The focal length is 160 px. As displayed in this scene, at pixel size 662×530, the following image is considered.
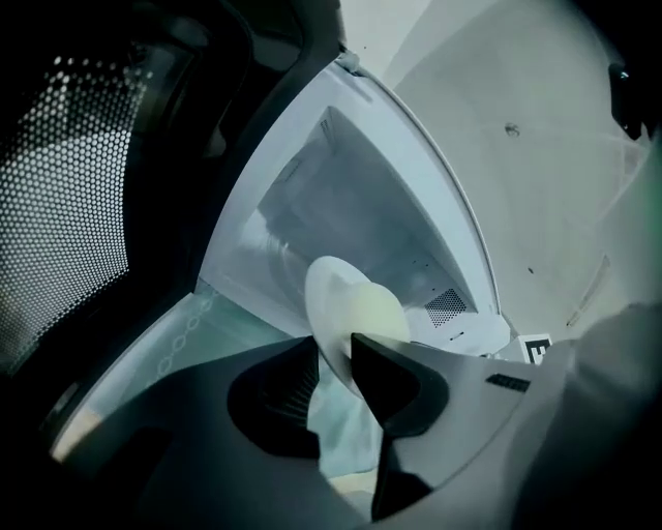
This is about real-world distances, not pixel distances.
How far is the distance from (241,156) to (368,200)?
0.305 metres

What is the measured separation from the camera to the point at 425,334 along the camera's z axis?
20.4 cm

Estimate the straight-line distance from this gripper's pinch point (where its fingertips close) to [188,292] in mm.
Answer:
171

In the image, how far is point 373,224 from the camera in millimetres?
369

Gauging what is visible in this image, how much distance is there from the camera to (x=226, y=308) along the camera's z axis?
0.166m

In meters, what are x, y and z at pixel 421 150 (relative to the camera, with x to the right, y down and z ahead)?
(0.058, -0.073, 0.081)

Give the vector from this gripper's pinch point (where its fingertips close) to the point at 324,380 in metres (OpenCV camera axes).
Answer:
(-0.021, 0.118, 0.086)

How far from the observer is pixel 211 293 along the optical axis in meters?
0.162

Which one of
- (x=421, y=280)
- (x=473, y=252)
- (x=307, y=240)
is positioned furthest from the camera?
(x=307, y=240)

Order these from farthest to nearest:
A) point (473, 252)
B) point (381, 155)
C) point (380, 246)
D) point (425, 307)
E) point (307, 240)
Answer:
1. point (380, 246)
2. point (307, 240)
3. point (425, 307)
4. point (473, 252)
5. point (381, 155)

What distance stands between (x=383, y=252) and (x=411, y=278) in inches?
5.26

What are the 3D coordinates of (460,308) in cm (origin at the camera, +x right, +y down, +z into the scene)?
(18.1, 6.6, 18.1)

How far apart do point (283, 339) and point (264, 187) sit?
188 millimetres

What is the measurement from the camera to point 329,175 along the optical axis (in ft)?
1.026

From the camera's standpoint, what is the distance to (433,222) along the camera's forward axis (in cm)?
11.1

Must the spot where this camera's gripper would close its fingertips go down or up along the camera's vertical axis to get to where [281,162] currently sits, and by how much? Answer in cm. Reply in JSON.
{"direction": "up", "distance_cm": 12.2}

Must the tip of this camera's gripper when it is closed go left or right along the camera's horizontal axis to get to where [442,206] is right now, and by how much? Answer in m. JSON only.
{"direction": "right", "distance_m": 0.077}

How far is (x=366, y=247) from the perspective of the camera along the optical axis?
1.330ft

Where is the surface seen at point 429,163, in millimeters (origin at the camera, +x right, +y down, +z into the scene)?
(65, -67, 85)

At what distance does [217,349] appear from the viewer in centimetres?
13.2

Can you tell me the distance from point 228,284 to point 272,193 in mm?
182

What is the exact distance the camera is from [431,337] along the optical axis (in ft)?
0.655

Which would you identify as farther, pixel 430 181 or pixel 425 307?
pixel 425 307

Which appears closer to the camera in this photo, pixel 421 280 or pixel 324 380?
pixel 324 380

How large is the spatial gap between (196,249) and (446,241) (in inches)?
8.56

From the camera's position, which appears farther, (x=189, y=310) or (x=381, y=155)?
(x=189, y=310)

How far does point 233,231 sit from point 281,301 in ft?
0.322
